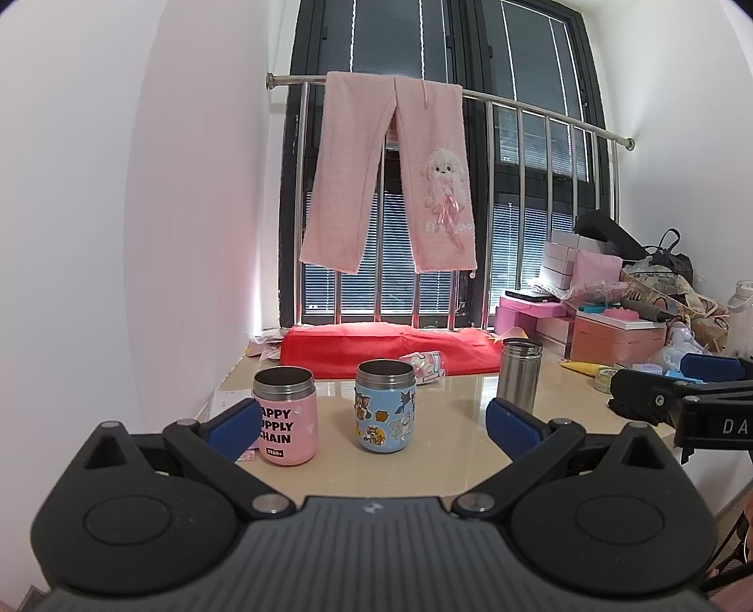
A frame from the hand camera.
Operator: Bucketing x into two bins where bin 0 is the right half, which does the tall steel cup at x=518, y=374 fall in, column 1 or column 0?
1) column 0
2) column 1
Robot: 1
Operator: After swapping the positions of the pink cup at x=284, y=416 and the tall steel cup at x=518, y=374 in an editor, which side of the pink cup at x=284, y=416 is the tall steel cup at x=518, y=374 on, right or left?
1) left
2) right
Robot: 1
